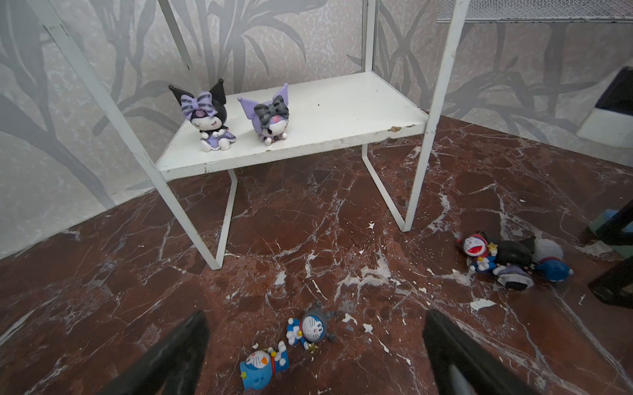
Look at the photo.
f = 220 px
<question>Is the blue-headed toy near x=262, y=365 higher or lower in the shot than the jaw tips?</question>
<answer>Lower.</answer>
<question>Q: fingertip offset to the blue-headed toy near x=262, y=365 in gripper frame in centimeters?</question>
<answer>4.9 left, 14.2 down, 6.1 forward</answer>
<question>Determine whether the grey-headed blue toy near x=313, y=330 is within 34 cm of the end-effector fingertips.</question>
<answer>Yes.</answer>
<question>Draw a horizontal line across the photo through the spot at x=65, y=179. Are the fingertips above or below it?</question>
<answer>Below.</answer>
